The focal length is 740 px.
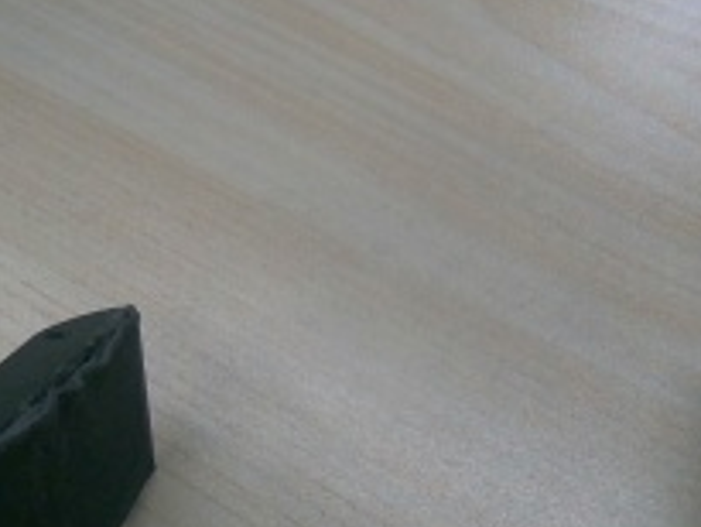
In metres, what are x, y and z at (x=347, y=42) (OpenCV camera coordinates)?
(0.000, -0.042, 0.145)

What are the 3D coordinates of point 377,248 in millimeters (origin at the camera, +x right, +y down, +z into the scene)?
(5, -2, 122)

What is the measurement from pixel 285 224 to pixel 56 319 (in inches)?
1.52

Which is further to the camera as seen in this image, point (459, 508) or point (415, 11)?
point (415, 11)

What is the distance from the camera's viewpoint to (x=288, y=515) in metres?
0.101

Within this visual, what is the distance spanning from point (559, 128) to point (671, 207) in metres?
0.024

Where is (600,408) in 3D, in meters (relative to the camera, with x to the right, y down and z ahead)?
(0.037, 0.021, 0.107)

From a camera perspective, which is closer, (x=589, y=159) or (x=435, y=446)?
(x=435, y=446)

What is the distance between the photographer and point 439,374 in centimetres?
11.0

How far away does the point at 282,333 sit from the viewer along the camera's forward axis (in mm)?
115

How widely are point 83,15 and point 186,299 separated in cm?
6.9

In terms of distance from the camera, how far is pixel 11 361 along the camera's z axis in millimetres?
76

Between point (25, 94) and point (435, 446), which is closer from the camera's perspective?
point (435, 446)

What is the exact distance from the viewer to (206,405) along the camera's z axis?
109 millimetres

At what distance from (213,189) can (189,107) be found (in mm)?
19

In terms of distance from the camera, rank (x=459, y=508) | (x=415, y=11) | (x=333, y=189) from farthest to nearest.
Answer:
(x=415, y=11) > (x=333, y=189) > (x=459, y=508)

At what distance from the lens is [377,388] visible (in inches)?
4.32

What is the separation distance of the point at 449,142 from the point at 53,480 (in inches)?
3.46

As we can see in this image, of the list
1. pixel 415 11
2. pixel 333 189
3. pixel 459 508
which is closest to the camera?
pixel 459 508

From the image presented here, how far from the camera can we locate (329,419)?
0.108m

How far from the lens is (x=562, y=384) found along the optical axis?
10.9cm

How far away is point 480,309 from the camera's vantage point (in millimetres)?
115
